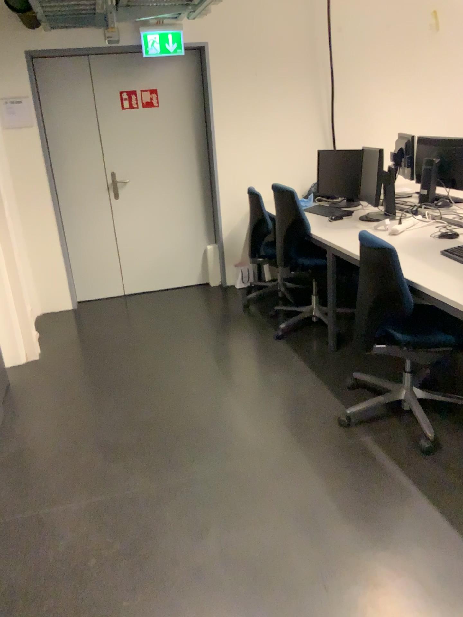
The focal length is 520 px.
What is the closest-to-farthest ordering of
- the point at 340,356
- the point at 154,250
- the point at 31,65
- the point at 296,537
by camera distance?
the point at 296,537
the point at 340,356
the point at 31,65
the point at 154,250

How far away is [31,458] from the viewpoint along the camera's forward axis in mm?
2479

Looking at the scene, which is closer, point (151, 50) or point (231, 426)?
point (231, 426)

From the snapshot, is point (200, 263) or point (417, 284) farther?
point (200, 263)

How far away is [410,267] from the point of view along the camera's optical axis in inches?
98.1

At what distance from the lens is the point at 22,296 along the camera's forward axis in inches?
134

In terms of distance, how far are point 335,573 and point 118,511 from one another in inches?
34.9

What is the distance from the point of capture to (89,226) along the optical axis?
4.46m

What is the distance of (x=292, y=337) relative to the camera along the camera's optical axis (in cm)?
358

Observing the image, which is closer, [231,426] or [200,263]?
[231,426]

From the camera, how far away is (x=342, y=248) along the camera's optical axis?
3051 millimetres

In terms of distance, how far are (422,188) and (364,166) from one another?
0.44m

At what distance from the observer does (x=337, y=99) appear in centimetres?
447

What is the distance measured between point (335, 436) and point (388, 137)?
124 inches

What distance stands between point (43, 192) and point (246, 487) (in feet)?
10.0

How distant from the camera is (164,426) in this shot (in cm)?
267

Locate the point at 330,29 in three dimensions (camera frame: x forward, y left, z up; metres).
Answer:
(4.30, -0.83, 2.27)

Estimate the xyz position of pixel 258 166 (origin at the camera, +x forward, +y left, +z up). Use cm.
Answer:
(448, -24, 118)

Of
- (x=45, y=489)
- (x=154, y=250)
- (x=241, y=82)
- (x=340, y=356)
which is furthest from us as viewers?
(x=154, y=250)

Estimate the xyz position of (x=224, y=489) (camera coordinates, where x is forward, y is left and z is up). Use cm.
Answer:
(218, 3, -79)

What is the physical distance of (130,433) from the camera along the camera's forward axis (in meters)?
2.62

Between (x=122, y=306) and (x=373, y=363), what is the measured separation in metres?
2.26

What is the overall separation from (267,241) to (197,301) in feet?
2.61
